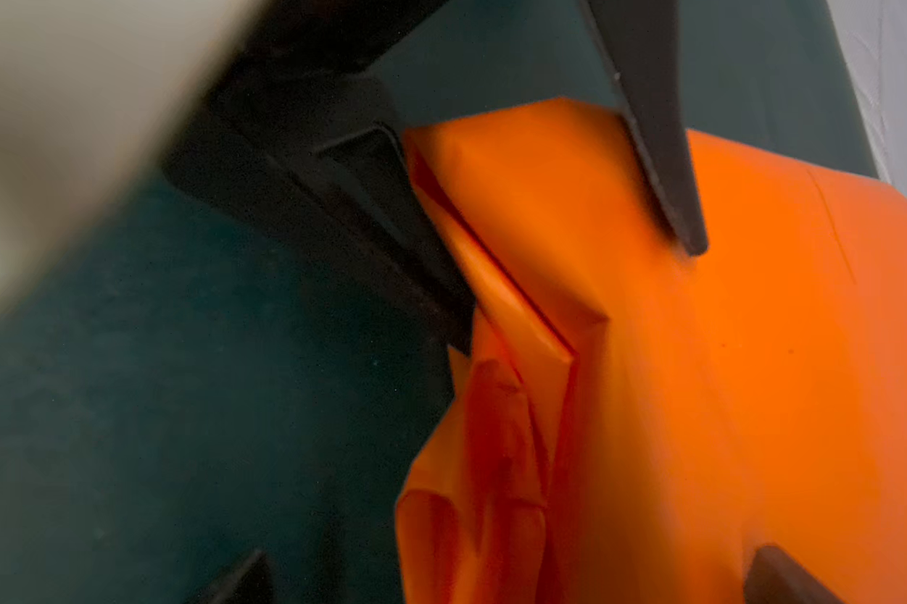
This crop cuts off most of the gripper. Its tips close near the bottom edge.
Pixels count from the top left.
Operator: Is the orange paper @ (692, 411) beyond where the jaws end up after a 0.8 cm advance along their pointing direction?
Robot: yes
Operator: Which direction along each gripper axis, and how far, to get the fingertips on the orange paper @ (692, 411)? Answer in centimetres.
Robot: right 4.1 cm / up 2.3 cm / forward 2.0 cm
